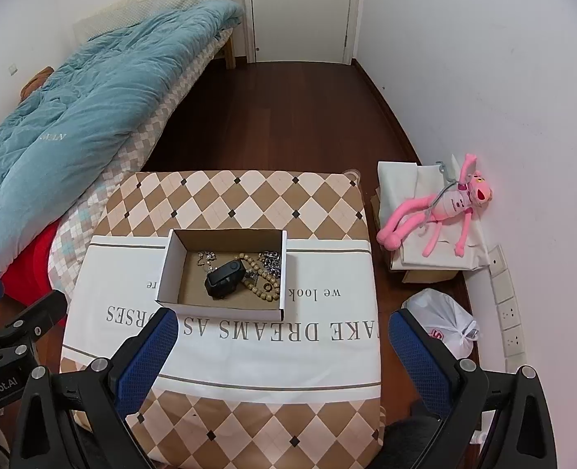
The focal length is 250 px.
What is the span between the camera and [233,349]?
342 mm

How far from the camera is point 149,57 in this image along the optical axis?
621 millimetres

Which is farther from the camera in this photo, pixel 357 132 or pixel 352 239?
pixel 357 132

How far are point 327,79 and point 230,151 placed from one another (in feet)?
3.589

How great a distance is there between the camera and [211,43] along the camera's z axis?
1070 mm

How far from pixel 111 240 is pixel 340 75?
2012 mm

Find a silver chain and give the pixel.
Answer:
[207,258]

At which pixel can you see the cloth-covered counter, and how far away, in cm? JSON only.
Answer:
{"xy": [218, 369], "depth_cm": 32.4}

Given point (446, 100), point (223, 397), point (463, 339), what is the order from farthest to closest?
point (446, 100) > point (463, 339) > point (223, 397)

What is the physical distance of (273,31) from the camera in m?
1.615

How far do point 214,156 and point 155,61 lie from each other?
0.611 m

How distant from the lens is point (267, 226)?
454mm

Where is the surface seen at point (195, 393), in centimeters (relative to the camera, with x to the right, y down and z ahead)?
(-13.6, 23.4, 30.2)

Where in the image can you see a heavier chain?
(270, 264)

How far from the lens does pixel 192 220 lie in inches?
18.13

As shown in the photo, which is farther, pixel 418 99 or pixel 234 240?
pixel 418 99

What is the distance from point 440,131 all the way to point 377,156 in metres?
0.397

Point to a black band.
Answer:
(223, 278)

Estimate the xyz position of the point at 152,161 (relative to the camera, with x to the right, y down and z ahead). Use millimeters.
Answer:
(-732, -400, 1190)

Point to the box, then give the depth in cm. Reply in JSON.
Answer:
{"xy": [169, 267], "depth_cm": 35.3}

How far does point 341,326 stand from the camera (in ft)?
1.193

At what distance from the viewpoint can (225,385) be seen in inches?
12.30
